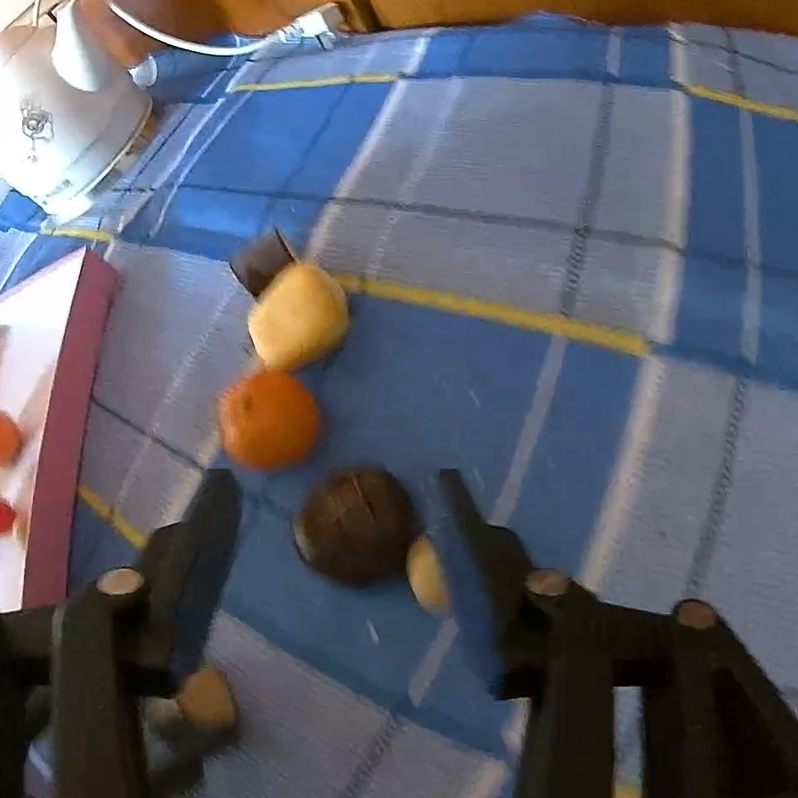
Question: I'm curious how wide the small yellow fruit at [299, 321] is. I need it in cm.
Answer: 4.6 cm

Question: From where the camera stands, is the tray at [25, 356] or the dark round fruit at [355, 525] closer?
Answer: the dark round fruit

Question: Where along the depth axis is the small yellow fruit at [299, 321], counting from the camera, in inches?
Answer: 8.7 in

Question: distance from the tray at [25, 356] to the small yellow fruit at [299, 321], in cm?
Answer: 25.9 cm

